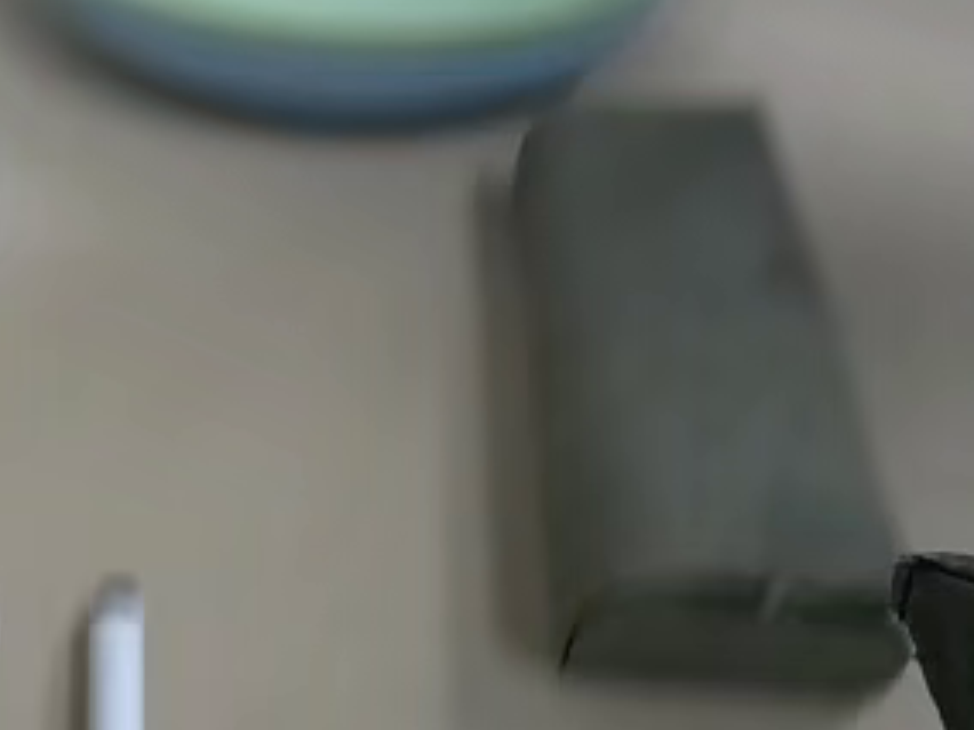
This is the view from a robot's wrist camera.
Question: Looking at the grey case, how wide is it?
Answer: Around 6.0cm, I'd say.

